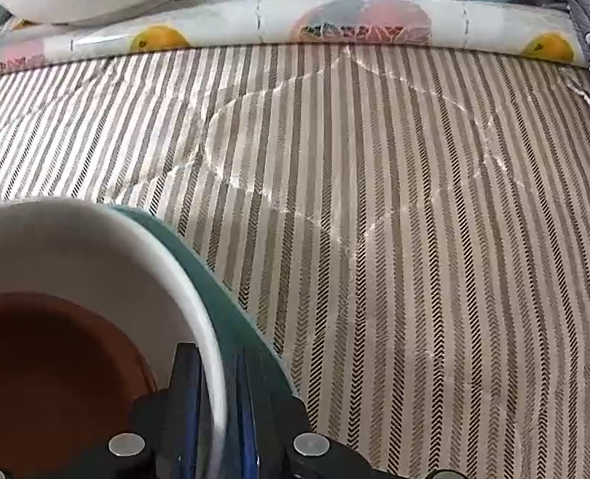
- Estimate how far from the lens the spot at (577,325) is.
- Looks like 0.167m.
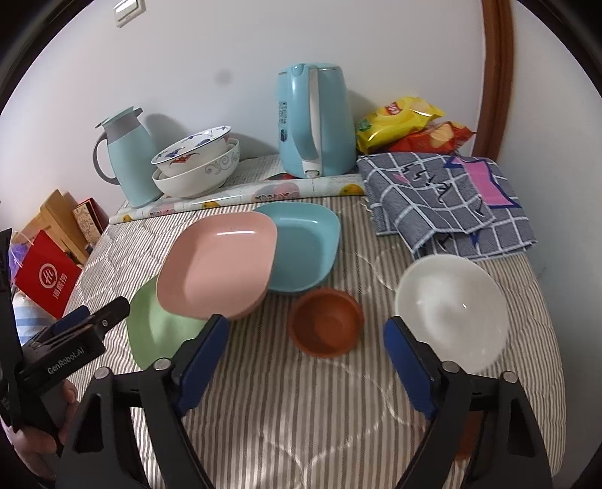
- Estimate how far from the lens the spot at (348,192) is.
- Looks like 0.354m.
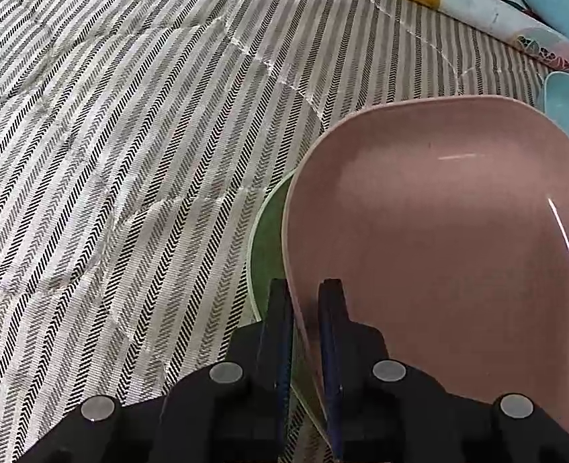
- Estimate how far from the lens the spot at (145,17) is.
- Looks like 0.202m.
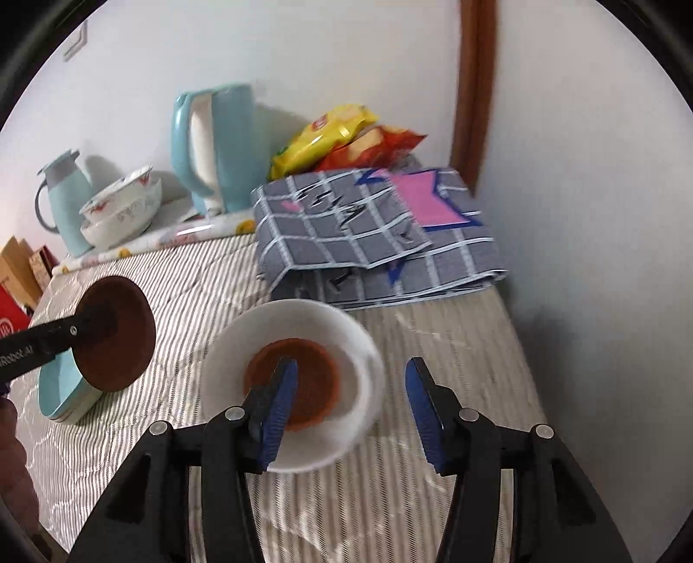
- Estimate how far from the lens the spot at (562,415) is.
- Looks like 0.264m.
